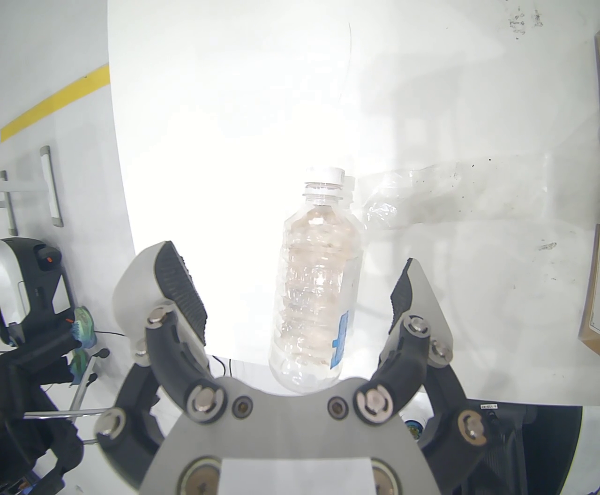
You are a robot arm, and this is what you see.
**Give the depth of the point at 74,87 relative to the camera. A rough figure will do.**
Roughly 1.05 m.

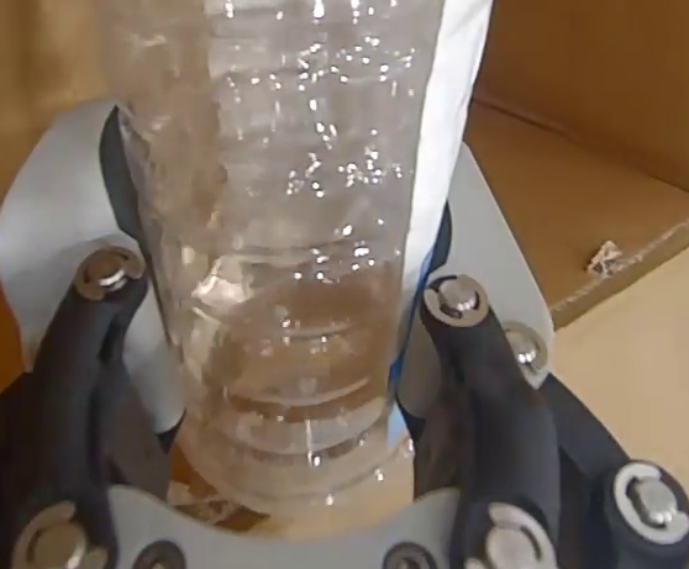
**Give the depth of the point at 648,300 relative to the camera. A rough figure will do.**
Roughly 0.22 m.

